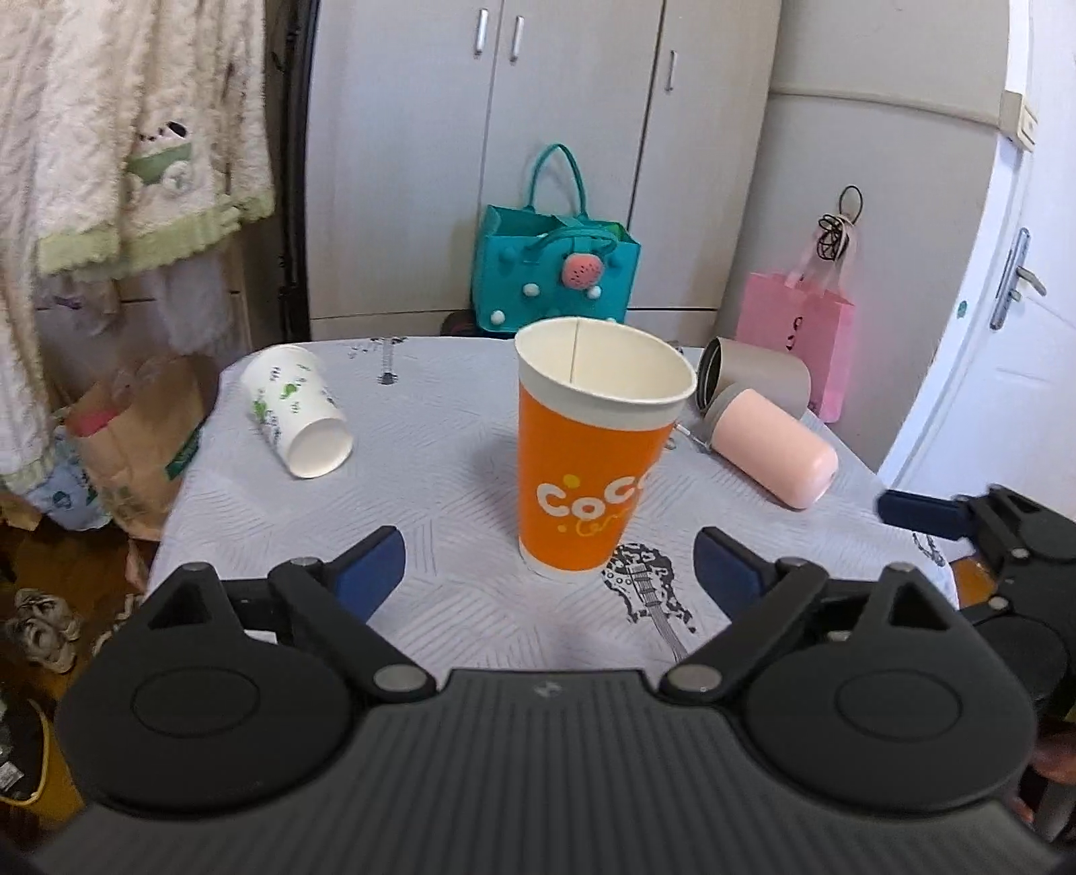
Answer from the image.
> Sweeping across the image from its right edge, which of the pink cup at (774, 455) or the orange paper cup at (592, 458) would the gripper draw level with first?
The pink cup
> To widen the gap between the orange paper cup at (592, 458) and the beige cup at (754, 377) by moving only the beige cup at (754, 377), should it be shoved right or left in the image?
Right
> Suppose scene points in front of the lens get negative z values. Which object's z is the maximum of the two, the orange paper cup at (592, 458) or the pink cup at (774, 455)?
The orange paper cup
> Is the pink cup at (774, 455) closer to the image's left edge than to its right edge?
No
> In 'the beige cup at (754, 377) is ___ the camera than the orange paper cup at (592, 458)', which phrase, farther from or closer to, would make the sentence wrong?
Closer to
